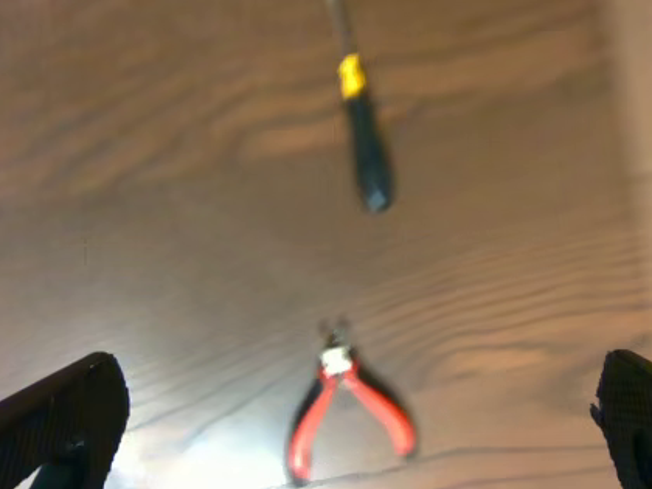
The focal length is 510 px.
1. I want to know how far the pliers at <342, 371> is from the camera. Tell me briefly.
I'd estimate 337 mm.
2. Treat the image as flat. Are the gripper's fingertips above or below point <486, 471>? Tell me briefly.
The gripper's fingertips appear above point <486, 471> in the image.
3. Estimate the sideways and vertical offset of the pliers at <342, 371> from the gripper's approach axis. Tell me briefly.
Move 8 mm left and 168 mm down.
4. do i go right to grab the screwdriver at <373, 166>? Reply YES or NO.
YES.
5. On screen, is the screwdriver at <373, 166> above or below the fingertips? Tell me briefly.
The screwdriver at <373, 166> appears above the fingertips in the shot.
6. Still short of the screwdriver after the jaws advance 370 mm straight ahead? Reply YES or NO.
NO.
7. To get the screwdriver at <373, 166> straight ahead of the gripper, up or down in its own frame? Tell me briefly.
Shift down.
